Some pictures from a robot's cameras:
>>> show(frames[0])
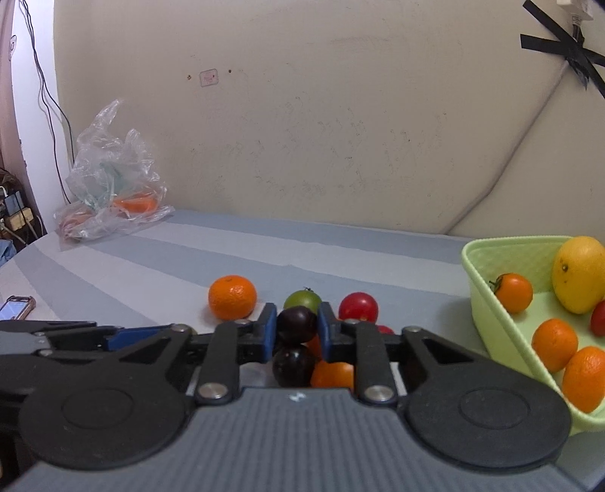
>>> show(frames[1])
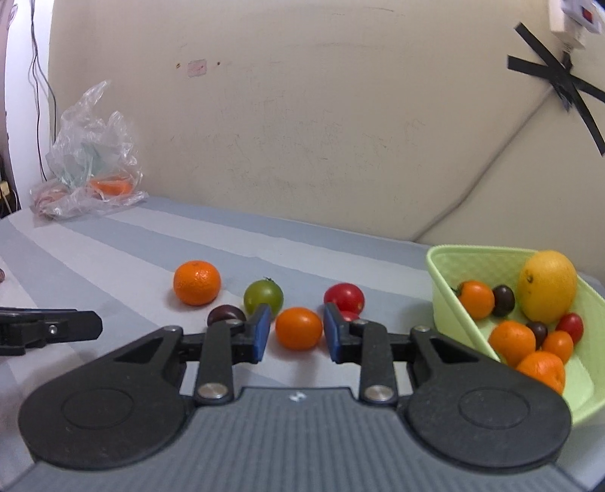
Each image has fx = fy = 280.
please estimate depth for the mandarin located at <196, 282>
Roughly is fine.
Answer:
0.20 m
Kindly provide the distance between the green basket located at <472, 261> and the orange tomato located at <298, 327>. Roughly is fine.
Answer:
0.16 m
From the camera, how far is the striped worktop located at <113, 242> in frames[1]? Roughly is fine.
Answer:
0.30 m
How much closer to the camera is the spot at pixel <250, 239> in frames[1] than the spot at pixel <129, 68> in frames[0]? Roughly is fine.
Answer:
0.06 m
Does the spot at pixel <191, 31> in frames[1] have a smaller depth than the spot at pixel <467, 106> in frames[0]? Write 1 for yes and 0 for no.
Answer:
0
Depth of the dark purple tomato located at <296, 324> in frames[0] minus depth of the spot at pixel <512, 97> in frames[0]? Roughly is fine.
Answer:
-0.08 m
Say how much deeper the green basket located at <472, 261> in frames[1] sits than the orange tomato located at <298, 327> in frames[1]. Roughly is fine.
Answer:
0.04 m
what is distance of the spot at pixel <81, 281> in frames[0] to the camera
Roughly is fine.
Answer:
0.28 m
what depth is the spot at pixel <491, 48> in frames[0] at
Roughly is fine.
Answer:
0.20 m
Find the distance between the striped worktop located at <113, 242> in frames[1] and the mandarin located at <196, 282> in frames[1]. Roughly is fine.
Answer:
0.18 m
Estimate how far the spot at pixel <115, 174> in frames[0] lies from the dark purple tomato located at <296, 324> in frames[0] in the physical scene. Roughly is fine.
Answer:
0.48 m
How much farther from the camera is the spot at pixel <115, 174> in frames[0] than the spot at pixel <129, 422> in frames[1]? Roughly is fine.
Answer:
0.39 m
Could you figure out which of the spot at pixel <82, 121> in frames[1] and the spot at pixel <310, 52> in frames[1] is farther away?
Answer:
the spot at pixel <82, 121> in frames[1]
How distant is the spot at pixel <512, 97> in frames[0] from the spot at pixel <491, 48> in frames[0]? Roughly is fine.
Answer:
0.06 m
